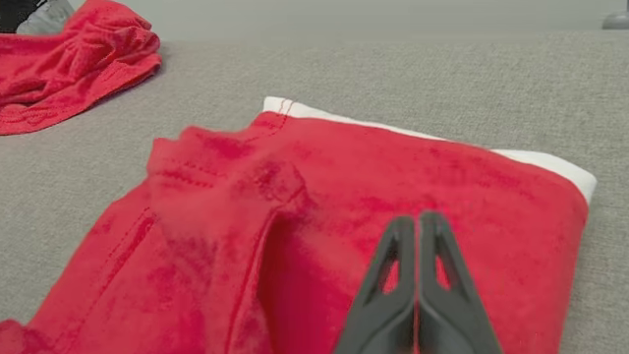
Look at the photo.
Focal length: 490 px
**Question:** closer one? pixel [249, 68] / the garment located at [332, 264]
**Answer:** garment located at [332, 264]

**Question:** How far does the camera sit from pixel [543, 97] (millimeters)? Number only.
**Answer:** 236

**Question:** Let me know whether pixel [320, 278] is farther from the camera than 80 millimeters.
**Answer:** yes

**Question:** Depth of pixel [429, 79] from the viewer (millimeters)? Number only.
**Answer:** 286

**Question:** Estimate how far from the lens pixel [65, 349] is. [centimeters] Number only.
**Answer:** 15.0

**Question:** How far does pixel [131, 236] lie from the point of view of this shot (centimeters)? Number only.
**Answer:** 17.6

